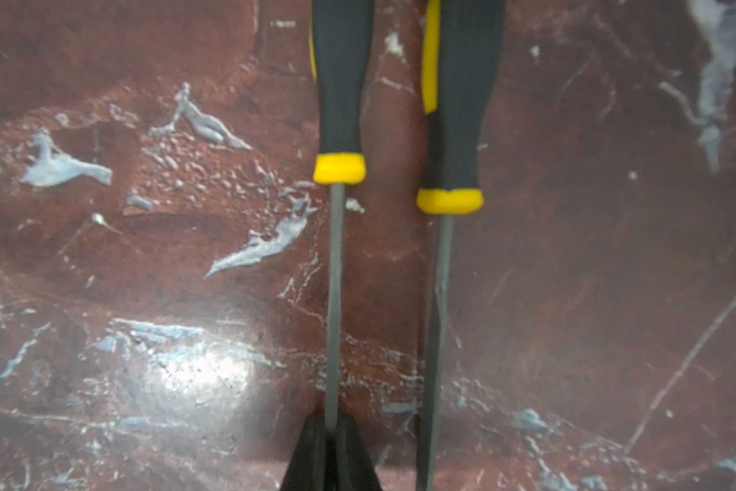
horizontal and vertical TCP correction for the thin grey shaft at column 436, row 335 = right 3.1 cm, up 3.1 cm
fingertip plane to the thin grey shaft at column 436, row 335 = 0.6 cm
